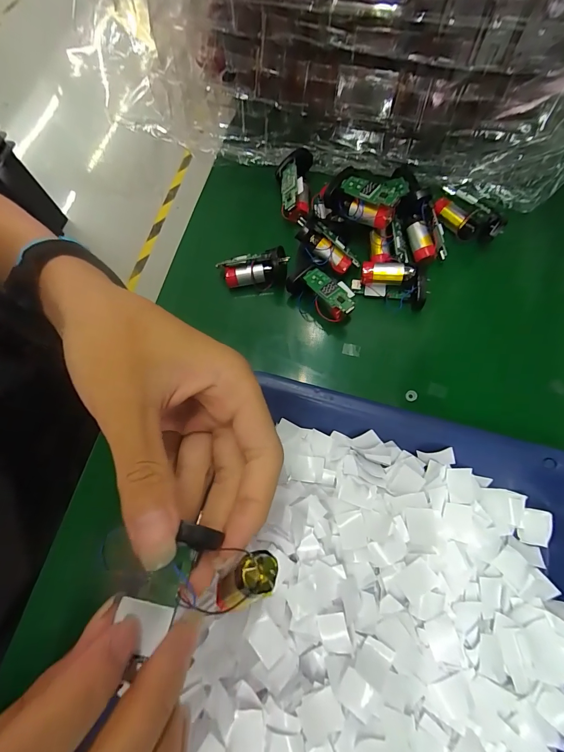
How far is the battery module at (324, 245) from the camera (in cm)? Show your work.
Endpoints: (300, 216), (358, 268)
Physical span ≈ 5.6 cm
Apparent span = √((358 - 300)² + (268 - 216)²) = 78 px
Focal length ≈ 350 px
Distance = focal length × physical span / apparent span = 350 × 5.6 / 78 = 25.1 cm
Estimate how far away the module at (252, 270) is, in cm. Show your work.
Endpoints: (223, 277), (289, 260)
Physical span ≈ 5.1 cm
Apparent span = √((289 - 223)² + (277 - 260)²) = 68 px
Distance = focal length × physical span / apparent span = 350 × 5.1 / 68 = 26.2 cm
